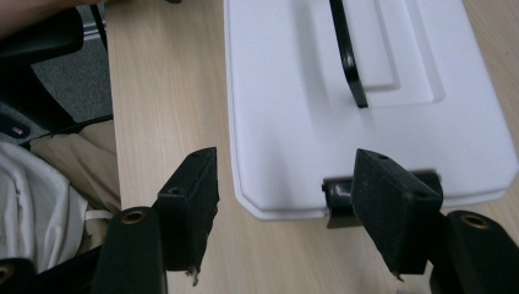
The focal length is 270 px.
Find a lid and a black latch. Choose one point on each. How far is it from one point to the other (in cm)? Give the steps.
Lid: pixel (288, 99), depth ≈ 17.7 cm
Black latch: pixel (339, 191), depth ≈ 15.9 cm
Offset in the image plane ≈ 6.5 cm
Depth offset = 17.7 - 15.9 = 1.8 cm
Straight-line distance = √(offset in the image plane² + depth offset²) = √(6.5² + 1.8²) = 6.7 cm
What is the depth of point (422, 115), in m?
0.173
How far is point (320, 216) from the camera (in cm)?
16.6
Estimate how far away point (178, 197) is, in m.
0.069
